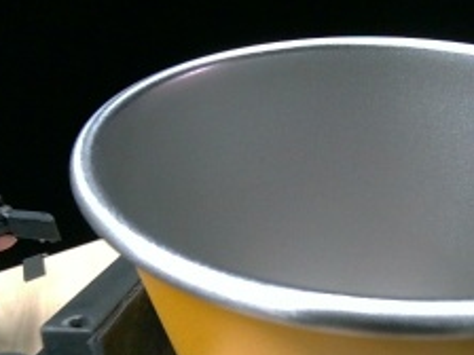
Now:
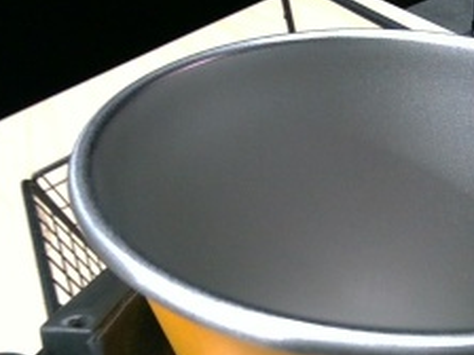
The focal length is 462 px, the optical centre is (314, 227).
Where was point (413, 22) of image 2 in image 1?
hidden
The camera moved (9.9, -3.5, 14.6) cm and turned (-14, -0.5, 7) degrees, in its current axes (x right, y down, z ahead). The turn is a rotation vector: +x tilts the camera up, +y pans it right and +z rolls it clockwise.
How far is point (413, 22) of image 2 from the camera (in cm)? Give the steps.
In image 1: hidden, so can't triangulate
Depth by eye ≈ 38.8 cm
